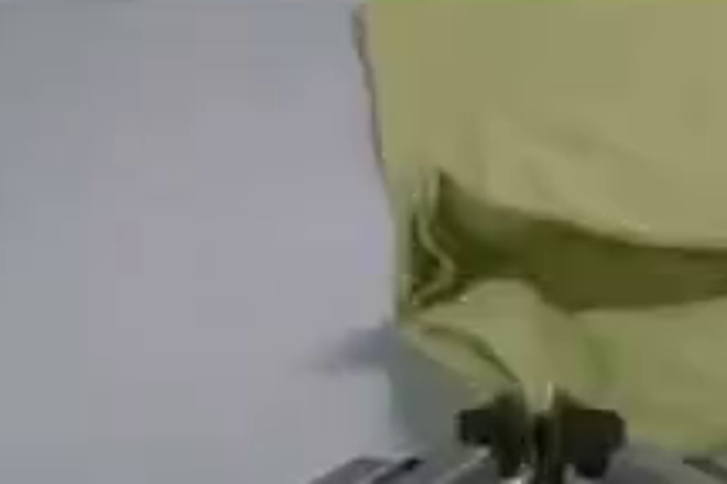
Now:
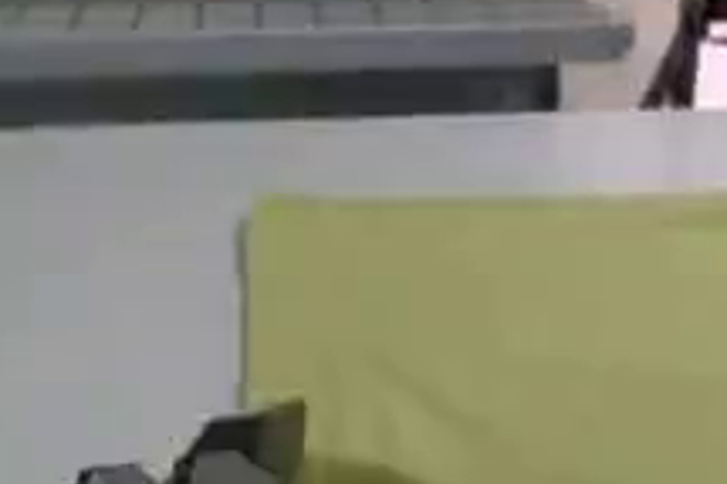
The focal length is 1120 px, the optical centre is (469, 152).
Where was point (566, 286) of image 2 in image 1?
out of view
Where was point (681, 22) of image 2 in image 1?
out of view
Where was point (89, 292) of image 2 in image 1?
[276, 125]
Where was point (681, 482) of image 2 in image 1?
out of view
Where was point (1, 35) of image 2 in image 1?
out of view
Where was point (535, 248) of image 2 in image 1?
out of view
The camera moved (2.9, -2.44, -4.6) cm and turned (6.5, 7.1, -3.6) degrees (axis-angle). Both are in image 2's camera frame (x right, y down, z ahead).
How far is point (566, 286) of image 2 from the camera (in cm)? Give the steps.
Match in image 1: out of view, so can't triangulate
Estimated depth ≈ 43.5 cm
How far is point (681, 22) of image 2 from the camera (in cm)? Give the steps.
Match in image 1: out of view, so can't triangulate
Estimated depth ≈ 101.7 cm
